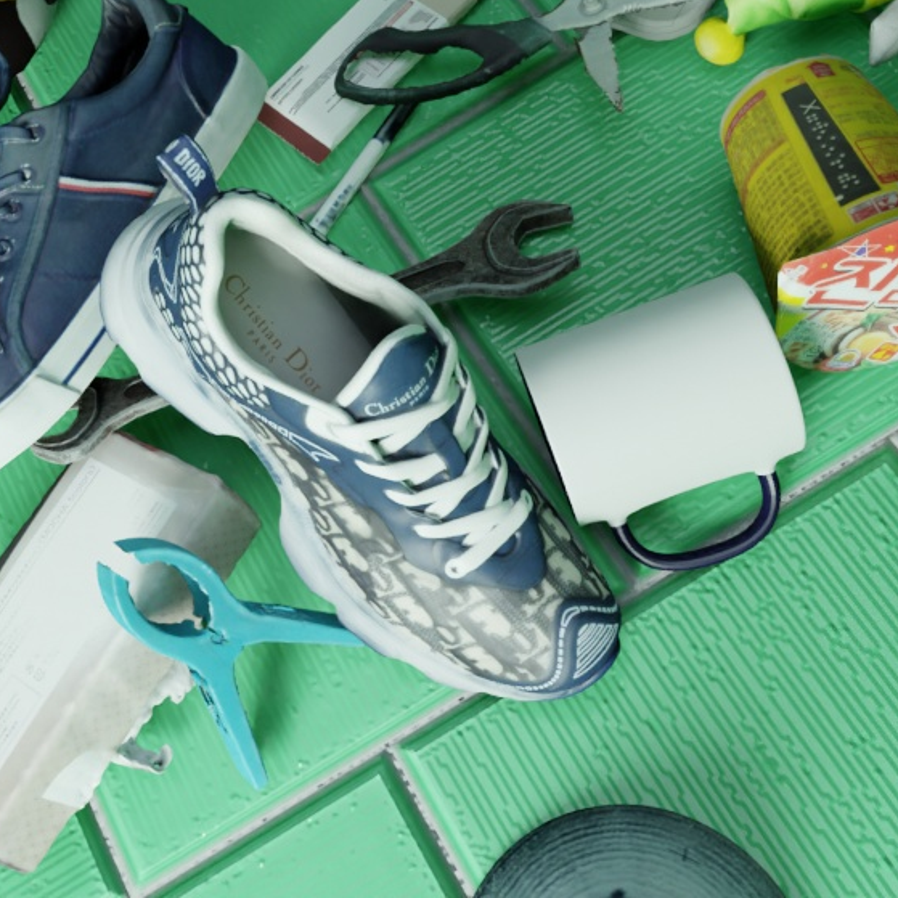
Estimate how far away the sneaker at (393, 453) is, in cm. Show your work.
Edge pixels: (161, 154), (585, 688)
True span parallel to the image plane ≈ 26.6 cm
Span in the image = √((585 - 161)² + (688 - 154)²) = 682 px
Focal length ≈ 1470 px
Depth = focal length · true span / span in the image = 1470 · 26.6 / 682 = 57.3 cm
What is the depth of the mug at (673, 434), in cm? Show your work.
Edge pixels: (632, 308), (726, 560)
True span parallel to the image plane ≈ 11.2 cm
Span in the image = √((726 - 632)² + (560 - 308)²) = 269 px
Depth = focal length · true span / span in the image = 1470 · 11.2 / 269 = 61.2 cm
